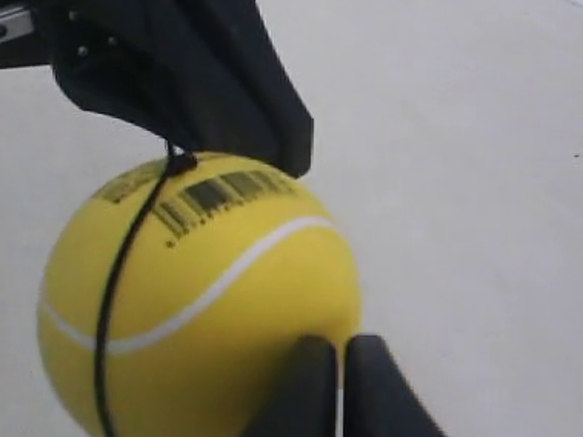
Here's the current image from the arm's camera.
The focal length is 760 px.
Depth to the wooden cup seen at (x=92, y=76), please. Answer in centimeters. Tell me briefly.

This photo doesn't show any wooden cup.

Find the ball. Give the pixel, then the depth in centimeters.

(x=191, y=311), 10.5 cm

